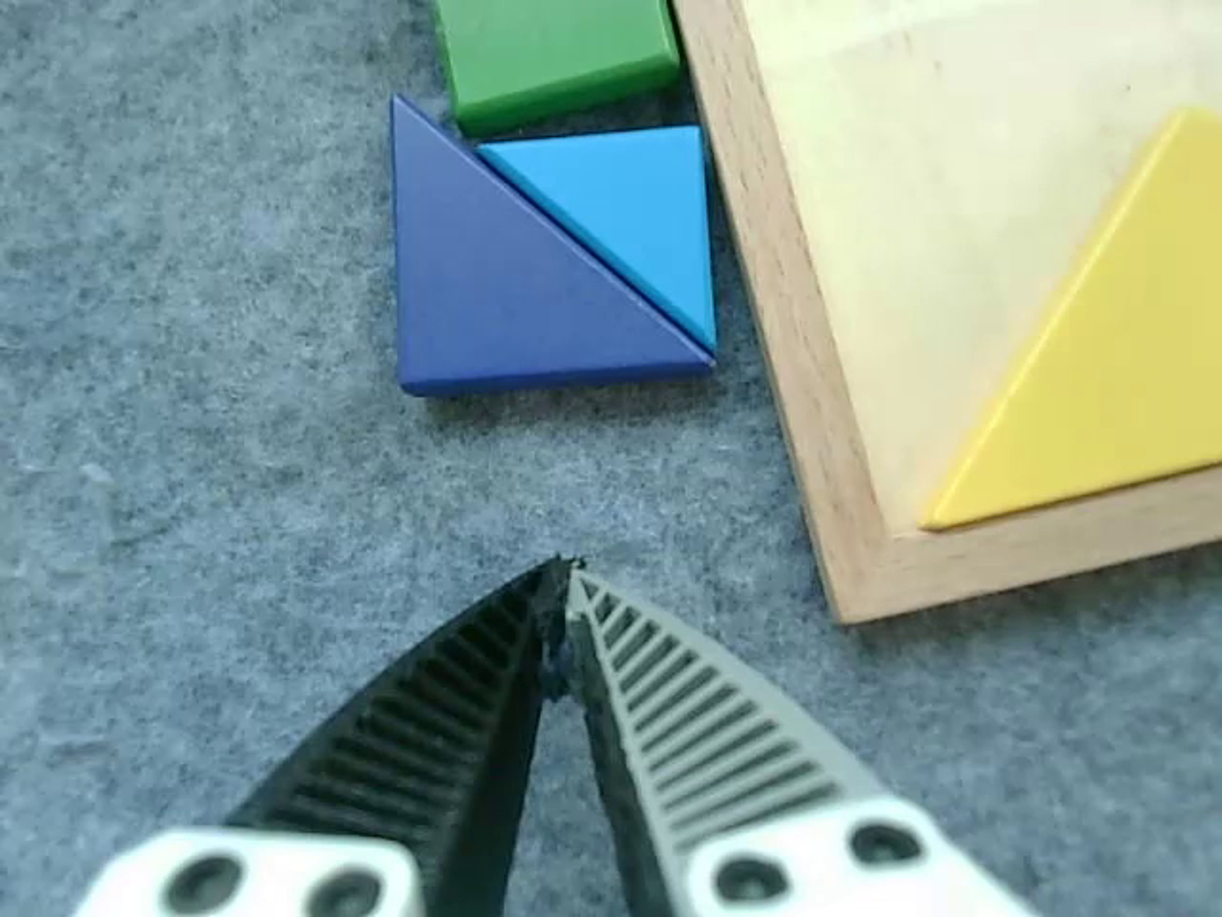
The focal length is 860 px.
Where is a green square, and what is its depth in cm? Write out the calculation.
Pixel: (556, 46)
Opposite edges: (445, 68), (680, 68)
Apparent size = 680 - 445 = 235 px
Physical size ~ 3.5 cm
Distance from the camera = focal length * physical size / apparent size = 860 * 3.5 / 235 = 12.8 cm
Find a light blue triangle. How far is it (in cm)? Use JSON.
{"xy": [640, 201], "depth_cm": 12.6}
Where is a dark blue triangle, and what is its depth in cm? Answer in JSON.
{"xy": [487, 287], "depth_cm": 12.7}
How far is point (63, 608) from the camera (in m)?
0.143
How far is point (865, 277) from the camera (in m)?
0.128
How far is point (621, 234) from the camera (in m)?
0.126
